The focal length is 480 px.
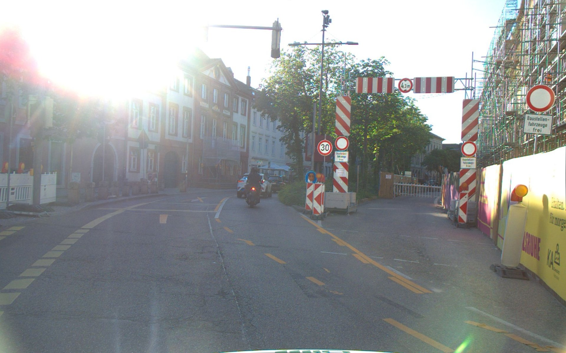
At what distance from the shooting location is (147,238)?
32.5 ft

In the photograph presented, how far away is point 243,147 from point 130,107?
74.3 feet

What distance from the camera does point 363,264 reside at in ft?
26.4

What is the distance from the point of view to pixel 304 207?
1935 cm

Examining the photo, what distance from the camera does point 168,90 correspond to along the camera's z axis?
139ft

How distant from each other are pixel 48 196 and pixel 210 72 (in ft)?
117

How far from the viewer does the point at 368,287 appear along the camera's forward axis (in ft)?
20.9

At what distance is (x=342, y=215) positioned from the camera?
17471mm

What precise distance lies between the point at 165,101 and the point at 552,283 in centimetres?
3859

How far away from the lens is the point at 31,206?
41.4ft

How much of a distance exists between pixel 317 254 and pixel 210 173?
41971 millimetres

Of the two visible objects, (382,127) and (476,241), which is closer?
(476,241)

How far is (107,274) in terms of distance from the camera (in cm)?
658

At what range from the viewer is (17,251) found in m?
8.13

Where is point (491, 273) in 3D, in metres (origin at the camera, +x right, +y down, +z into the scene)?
(3.33, 1.56, 7.78)

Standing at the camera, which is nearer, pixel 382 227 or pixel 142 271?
pixel 142 271

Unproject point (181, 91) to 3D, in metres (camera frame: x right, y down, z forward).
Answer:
(-9.97, -7.33, 44.65)

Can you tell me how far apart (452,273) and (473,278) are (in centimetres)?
34

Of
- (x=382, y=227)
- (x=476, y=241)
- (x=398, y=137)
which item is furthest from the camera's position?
(x=398, y=137)

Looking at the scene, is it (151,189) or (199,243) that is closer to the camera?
(199,243)

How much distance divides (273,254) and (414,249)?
129 inches

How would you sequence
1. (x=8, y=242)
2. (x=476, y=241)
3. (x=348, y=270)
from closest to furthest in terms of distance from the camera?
(x=348, y=270), (x=8, y=242), (x=476, y=241)

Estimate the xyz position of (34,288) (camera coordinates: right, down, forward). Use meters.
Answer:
(-3.03, 1.31, 5.70)
